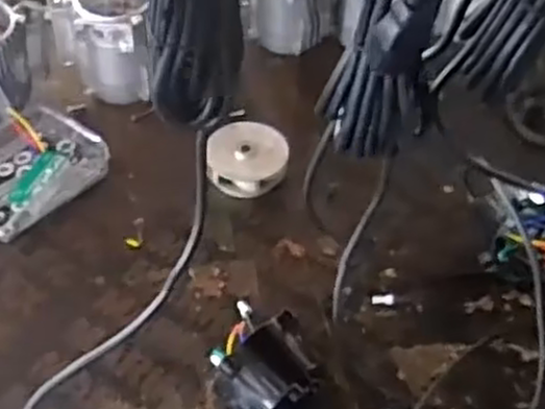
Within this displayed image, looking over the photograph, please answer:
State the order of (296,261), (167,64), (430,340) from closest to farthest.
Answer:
(167,64), (430,340), (296,261)

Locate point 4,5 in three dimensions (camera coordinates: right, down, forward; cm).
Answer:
(-31.1, -23.0, 90.3)

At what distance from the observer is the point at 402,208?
2.799 ft

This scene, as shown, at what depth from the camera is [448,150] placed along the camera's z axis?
3.372ft

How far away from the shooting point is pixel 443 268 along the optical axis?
81.6cm

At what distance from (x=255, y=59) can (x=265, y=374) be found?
519 millimetres

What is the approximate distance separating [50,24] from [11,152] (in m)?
0.174

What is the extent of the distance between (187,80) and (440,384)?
0.429 metres

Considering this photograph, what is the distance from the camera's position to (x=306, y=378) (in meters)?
0.678

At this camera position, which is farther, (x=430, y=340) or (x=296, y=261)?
(x=296, y=261)

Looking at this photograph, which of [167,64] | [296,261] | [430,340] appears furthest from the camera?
[296,261]

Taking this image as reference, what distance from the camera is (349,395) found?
0.731m

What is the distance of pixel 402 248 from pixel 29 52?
1.665ft

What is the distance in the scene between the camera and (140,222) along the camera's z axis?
887 mm

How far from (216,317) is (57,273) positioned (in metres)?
0.183

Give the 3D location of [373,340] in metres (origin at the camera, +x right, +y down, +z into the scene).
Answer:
(0.102, 0.139, 0.806)

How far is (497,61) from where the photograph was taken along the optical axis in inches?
20.38

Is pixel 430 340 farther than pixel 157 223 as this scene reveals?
No

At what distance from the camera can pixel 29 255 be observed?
85.8cm

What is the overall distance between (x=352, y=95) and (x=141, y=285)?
0.408m

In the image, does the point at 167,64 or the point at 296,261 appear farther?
the point at 296,261

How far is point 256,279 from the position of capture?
2.759 feet

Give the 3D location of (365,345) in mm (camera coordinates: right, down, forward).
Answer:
(94, 144, 805)
